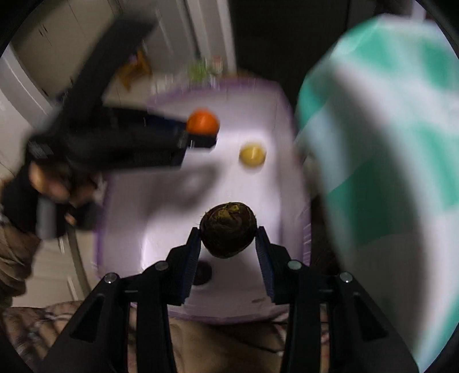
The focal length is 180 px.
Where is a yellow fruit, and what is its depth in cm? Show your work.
Location: (252, 153)
Edge pixels: (239, 154), (266, 157)
Size in the image = sqrt((266 - 239)^2 + (157 - 154)^2) = 27 px
Real size ≈ 4.9 cm
Distance from the camera = focal length * real size / size in the image = 180 * 4.9 / 27 = 32.7 cm
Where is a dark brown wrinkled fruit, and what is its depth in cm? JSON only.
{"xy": [227, 228], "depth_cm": 10.9}
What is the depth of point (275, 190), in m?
0.31
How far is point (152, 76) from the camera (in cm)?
131.5
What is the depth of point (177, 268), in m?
0.08
